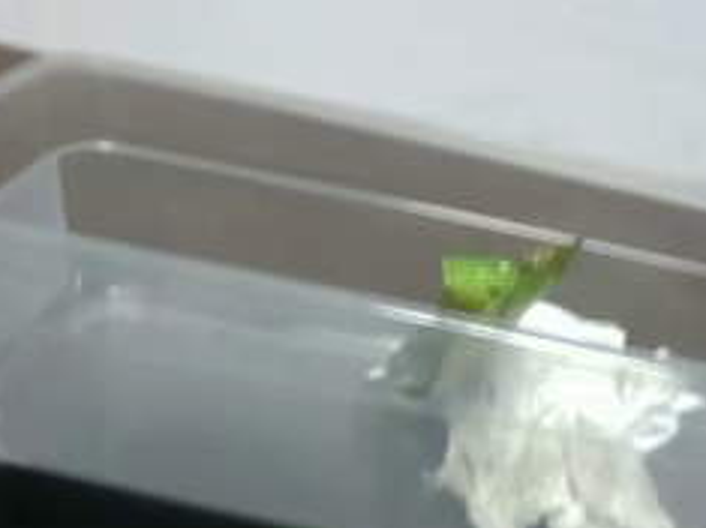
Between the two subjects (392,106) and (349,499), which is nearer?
(349,499)

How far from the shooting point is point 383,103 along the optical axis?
63.7 centimetres

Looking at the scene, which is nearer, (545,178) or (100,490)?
(100,490)

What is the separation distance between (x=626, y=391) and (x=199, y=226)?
8.08 inches

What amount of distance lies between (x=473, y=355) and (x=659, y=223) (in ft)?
0.468

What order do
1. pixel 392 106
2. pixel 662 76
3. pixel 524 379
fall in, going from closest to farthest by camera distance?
1. pixel 524 379
2. pixel 662 76
3. pixel 392 106

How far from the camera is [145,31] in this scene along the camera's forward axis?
669 mm

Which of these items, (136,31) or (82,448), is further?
(136,31)

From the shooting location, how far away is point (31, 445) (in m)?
0.325

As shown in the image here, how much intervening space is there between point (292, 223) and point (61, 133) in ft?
0.291

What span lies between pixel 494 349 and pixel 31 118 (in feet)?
0.658

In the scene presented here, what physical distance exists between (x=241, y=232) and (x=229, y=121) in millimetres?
44

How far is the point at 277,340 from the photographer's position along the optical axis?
0.892 ft

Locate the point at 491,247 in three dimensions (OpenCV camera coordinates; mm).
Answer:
(55, -6, 383)

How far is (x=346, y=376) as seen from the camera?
273 mm

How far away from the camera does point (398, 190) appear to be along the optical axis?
38.3 centimetres

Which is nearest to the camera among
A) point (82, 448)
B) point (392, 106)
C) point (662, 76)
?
point (82, 448)

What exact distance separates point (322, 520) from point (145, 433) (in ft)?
0.198

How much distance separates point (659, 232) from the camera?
36.7 cm

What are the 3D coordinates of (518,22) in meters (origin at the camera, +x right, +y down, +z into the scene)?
(0.100, -0.144, 0.587)

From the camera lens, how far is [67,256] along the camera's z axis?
272 mm

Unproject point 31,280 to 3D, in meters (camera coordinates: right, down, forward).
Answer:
(-0.084, 0.005, 0.281)

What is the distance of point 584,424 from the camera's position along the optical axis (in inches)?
10.41
